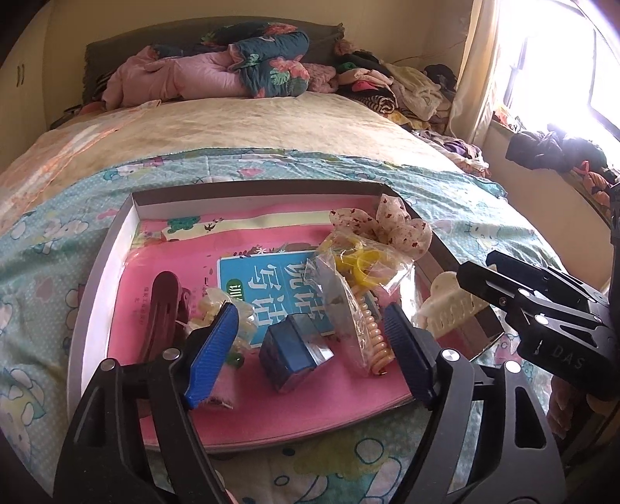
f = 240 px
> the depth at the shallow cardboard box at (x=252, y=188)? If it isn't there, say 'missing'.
approx. 9.6 inches
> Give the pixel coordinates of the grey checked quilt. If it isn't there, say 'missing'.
missing
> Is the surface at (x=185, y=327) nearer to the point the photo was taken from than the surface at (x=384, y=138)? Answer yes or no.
yes
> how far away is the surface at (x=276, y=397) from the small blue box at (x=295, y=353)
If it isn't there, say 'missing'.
approx. 1.8 inches
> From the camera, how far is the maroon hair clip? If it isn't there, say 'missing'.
approx. 5.3 inches
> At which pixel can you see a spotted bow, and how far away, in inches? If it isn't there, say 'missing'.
(x=391, y=225), 8.3 inches
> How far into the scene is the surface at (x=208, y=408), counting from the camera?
approx. 4.3 inches
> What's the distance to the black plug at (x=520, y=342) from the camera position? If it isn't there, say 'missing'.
missing
